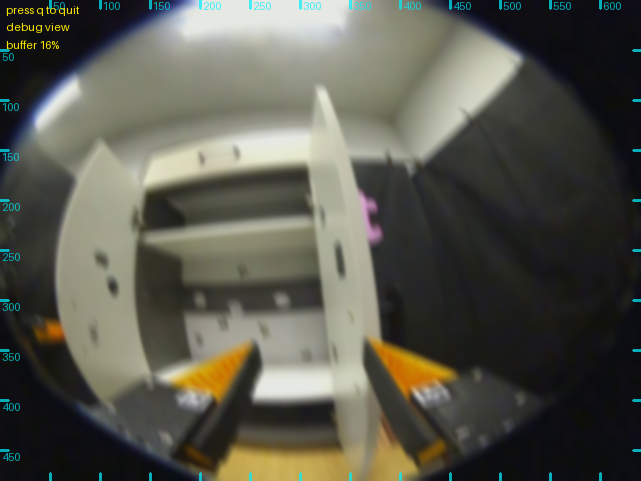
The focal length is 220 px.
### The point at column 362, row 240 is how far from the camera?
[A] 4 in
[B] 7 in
[B]

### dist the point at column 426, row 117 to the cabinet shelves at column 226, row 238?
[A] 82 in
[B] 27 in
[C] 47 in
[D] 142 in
[A]

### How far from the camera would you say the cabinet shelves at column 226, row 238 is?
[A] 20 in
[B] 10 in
[A]

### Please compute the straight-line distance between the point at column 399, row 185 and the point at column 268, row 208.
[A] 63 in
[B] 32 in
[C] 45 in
[B]

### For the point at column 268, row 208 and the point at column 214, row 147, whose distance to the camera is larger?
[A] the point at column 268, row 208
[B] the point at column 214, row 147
[A]

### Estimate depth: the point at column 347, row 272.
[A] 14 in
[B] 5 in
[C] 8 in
[C]

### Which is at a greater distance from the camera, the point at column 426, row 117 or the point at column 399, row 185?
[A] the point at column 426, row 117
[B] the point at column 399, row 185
[A]

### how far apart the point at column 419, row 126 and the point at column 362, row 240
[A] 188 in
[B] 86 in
[B]

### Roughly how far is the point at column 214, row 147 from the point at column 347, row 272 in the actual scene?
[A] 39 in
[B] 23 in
[B]

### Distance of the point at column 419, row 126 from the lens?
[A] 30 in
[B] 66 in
[B]

